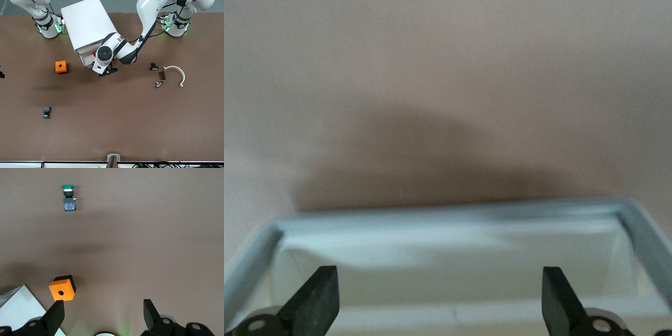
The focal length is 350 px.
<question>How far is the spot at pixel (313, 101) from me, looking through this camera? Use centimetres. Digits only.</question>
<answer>22.9</answer>
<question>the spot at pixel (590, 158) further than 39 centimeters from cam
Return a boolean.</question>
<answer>false</answer>
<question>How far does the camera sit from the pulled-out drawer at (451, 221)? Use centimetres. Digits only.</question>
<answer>25.7</answer>
